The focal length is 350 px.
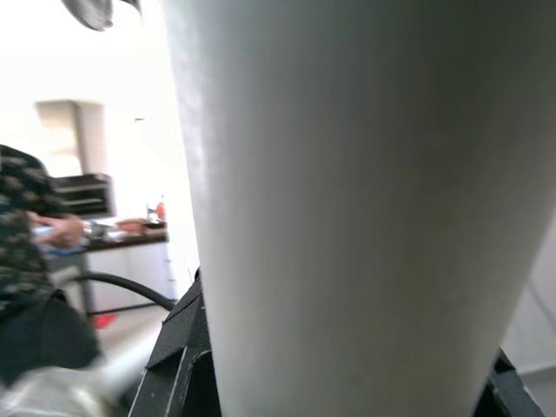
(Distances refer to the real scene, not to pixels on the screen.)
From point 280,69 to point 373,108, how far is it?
0.039 feet

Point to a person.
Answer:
(26, 261)

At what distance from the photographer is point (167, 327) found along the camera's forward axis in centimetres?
7.5

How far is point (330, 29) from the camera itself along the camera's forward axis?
0.130 feet

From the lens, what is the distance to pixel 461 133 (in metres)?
0.041

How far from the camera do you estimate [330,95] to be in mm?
41

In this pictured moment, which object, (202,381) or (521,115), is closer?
(521,115)

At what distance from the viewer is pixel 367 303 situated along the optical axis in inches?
1.94

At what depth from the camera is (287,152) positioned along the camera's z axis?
0.044 metres

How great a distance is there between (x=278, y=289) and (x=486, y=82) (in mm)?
37

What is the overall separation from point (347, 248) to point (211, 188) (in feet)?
0.070

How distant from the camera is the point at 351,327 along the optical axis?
0.051 m

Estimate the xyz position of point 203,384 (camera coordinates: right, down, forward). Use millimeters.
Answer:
(-13, 32, 63)

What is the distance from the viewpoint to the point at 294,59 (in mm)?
41

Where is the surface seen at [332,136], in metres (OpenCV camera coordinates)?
(0.007, -0.008, 0.042)

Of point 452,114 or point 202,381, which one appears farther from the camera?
point 202,381

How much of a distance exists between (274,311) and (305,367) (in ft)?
0.037
